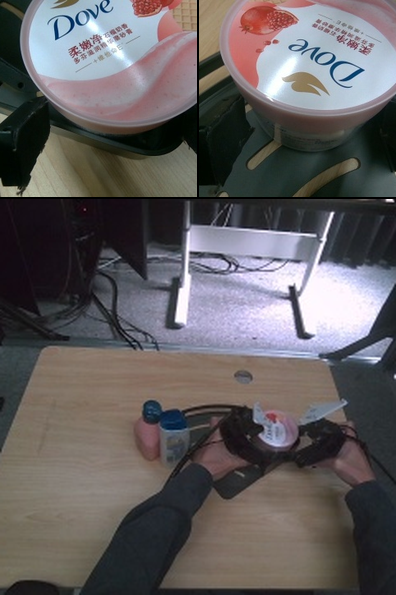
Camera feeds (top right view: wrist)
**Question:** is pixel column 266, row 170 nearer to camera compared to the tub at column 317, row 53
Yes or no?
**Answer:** no

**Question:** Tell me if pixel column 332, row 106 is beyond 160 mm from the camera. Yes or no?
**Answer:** no

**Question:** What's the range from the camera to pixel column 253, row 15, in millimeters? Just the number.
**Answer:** 97

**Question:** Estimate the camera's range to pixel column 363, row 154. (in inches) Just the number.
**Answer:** 5.1

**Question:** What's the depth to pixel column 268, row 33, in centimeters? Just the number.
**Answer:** 9.1

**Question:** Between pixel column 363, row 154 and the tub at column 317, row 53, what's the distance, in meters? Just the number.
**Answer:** 0.086

